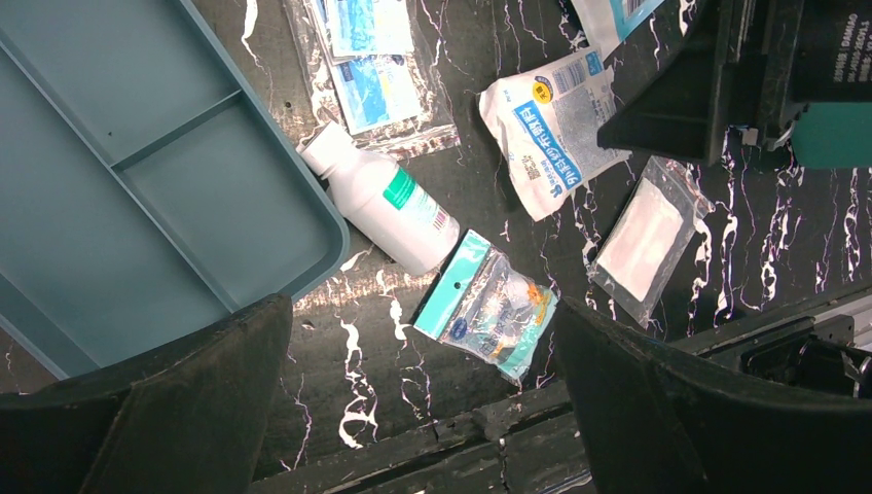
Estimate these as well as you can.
Query: Does the divided teal tray seen at (171,220) lie more than 40 centimeters away from the gripper's fingertips in a direct line?
Result: no
Query: Is the white bottle at a distance of at most 6 centimeters from the gripper's fingertips, in a straight line?
Result: no
